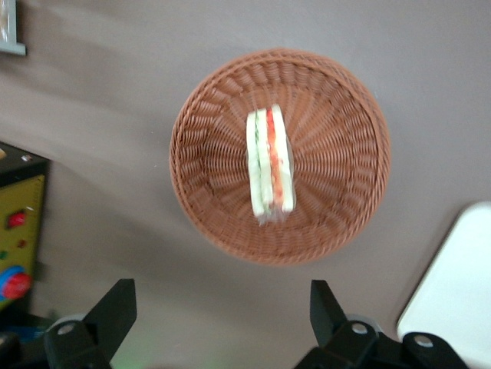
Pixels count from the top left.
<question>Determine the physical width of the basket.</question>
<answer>288 mm</answer>
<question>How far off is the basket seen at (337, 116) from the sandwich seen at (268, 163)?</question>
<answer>135 mm</answer>
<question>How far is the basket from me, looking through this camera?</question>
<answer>412 mm</answer>
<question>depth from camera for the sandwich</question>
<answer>354 mm</answer>
